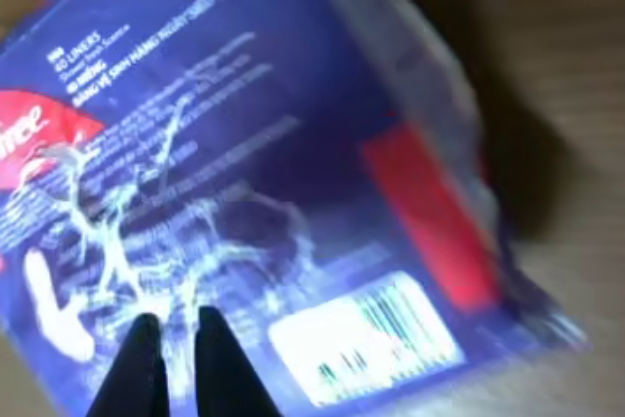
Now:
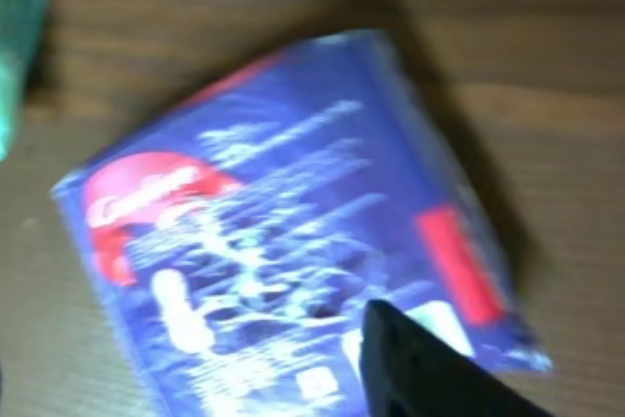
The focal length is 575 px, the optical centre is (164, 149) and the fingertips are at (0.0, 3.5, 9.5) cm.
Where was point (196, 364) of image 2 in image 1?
[87, 375]
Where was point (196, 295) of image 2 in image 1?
[64, 288]
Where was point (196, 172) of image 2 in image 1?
[45, 113]
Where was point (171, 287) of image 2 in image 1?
[40, 275]
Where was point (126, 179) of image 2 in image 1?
out of view
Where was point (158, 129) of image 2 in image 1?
out of view
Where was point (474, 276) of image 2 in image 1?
[454, 228]
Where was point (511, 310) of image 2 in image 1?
[509, 273]
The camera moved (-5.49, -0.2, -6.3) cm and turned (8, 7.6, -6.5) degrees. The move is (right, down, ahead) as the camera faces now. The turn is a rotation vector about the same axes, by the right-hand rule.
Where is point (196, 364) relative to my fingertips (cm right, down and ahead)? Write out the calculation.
Match in image 1: (87, 375)
Lens distortion: small
Corrected for the turn = (87, 375) rotated by (-8, -7.6, 6.5) degrees = (-34, 467)
Shift in x = -34 − 196 = -230 px
Pixels from centre = -34 − 164 = -198 px
Depth = (focal length × move right − pixels from centre × move ahead) ÷ shift = (575 × (-5.49) − (-198) × (-6.3)) ÷ (-230) = (-3156.75 − 1247.4) ÷ (-230) = -4404.15 ÷ (-230) = 19.1 cm
Right of the camera = (x − centre x) × depth ÷ focal length = (196 − 164) × 19.1 ÷ 575 = 1.1 cm
Down from the camera = (y − centre y) × depth ÷ focal length = (364 − 149) × 19.1 ÷ 575 = 7.1 cm
Offset = (right, down, depth) − fingertips = (1.1, 7.1, 19.1) − (0.0, 3.5, 9.5) = (1.1, 3.6, 9.6) cm
Between the fingers? no
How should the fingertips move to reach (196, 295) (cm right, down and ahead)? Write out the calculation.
Match in image 1: (64, 288)
Lens distortion: small
Corrected for the turn = (64, 288) rotated by (-8, -7.6, 6.5) degrees = (-45, 365)
Shift in x = -45 − 196 = -241 px
Pixels from centre = -45 − 164 = -209 px
Depth = (focal length × move right − pixels from centre × move ahead) ÷ shift = (575 × (-5.49) − (-209) × (-6.3)) ÷ (-241) = (-3156.75 − 1316.7) ÷ (-241) = -4473.45 ÷ (-241) = 18.6 cm
Right of the camera = (x − centre x) × depth ÷ focal length = (196 − 164) × 18.6 ÷ 575 = 1.0 cm
Down from the camera = (y − centre y) × depth ÷ focal length = (295 − 149) × 18.6 ÷ 575 = 4.7 cm
Offset = (right, down, depth) − fingertips = (1.0, 4.7, 18.6) − (0.0, 3.5, 9.5) = (1.0, 1.2, 9.1) cm
Between the fingers? no
